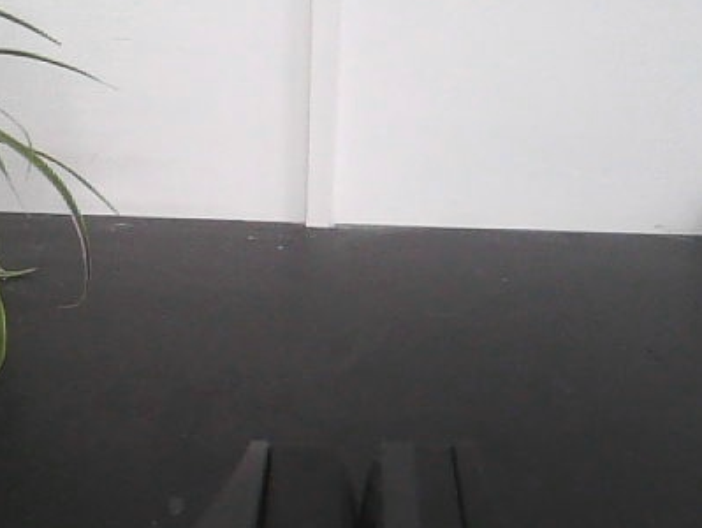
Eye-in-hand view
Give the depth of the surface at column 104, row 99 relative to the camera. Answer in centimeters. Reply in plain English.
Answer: The camera is separated from the surface at column 104, row 99 by 82.6 cm.
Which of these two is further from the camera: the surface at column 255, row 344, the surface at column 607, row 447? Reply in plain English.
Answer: Between the surface at column 255, row 344 and the surface at column 607, row 447, the greater distance from the camera belongs to the surface at column 255, row 344.
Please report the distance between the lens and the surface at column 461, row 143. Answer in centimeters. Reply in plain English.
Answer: The picture puts the surface at column 461, row 143 at a depth of 86.1 cm.
